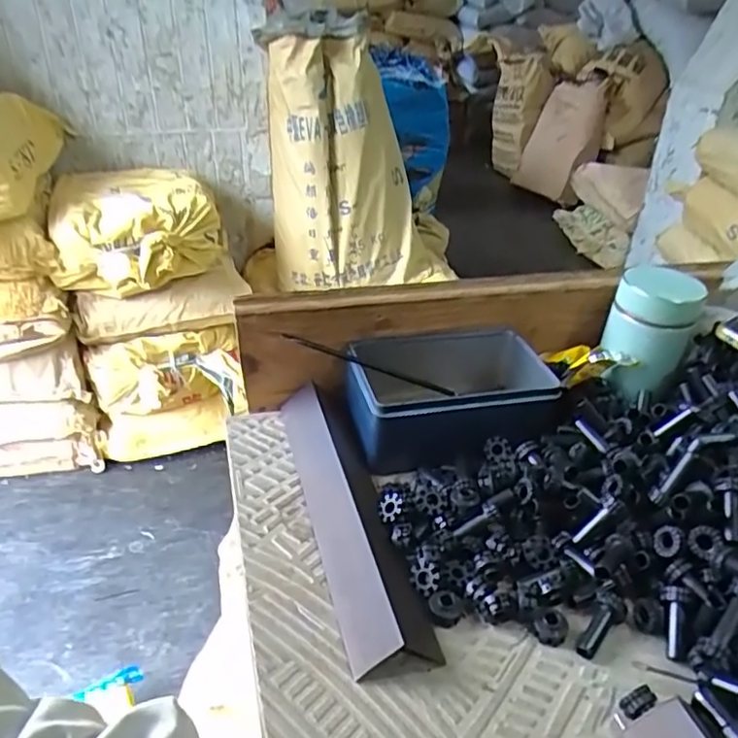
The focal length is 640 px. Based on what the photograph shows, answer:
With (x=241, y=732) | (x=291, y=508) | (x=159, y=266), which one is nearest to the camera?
(x=291, y=508)

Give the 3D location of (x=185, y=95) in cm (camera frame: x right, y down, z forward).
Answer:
(-62.2, -92.9, 217.0)

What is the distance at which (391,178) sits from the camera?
176.0cm

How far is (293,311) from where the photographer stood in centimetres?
48.9

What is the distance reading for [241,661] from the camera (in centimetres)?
94.3

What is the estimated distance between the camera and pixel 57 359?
158.5 centimetres

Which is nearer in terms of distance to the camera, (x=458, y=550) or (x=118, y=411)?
(x=458, y=550)

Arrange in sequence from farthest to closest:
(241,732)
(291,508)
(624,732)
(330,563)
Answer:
(241,732)
(291,508)
(330,563)
(624,732)

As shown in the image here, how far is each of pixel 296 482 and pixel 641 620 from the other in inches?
9.31

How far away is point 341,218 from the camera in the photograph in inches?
69.27

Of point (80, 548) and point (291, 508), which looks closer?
point (291, 508)

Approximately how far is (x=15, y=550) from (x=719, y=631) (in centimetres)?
157.1

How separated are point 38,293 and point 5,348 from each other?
15.2 cm

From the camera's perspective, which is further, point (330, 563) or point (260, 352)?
point (260, 352)

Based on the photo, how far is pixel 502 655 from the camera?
13.70 inches

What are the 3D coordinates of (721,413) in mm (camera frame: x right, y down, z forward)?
(248, 31, 449)

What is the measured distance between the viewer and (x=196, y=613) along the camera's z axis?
4.367 feet

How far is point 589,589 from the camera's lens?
0.379 meters

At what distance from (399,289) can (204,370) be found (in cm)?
126.5

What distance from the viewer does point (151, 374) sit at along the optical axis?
1.651 m

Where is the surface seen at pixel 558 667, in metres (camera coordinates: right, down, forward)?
(0.102, 0.161, 0.344)

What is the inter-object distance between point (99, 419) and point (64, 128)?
968mm

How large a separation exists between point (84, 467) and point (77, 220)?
665mm
